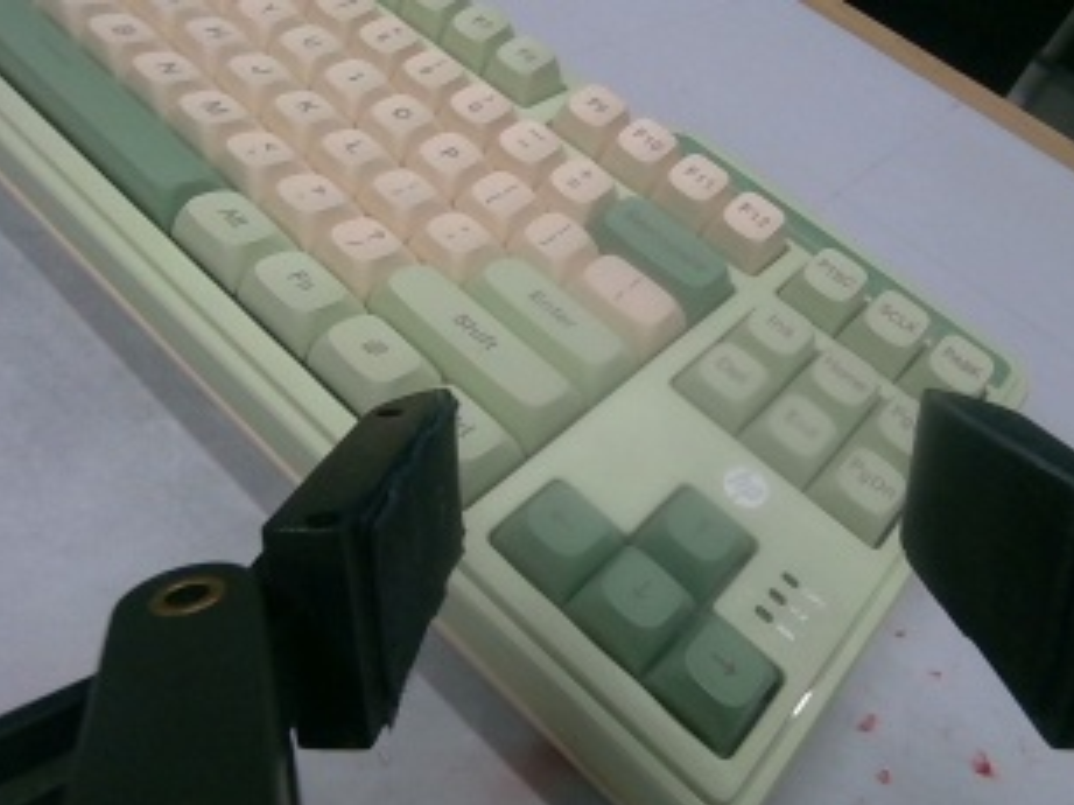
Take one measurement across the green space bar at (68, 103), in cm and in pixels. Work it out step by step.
Real size ≈ 1.8 cm
Edge pixels: (50, 122), (101, 69)
Size in pixels = √((101 - 50)² + (122 - 69)²) = 74 px
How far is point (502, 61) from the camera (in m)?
0.220
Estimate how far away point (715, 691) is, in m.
0.127
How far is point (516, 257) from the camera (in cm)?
17.9
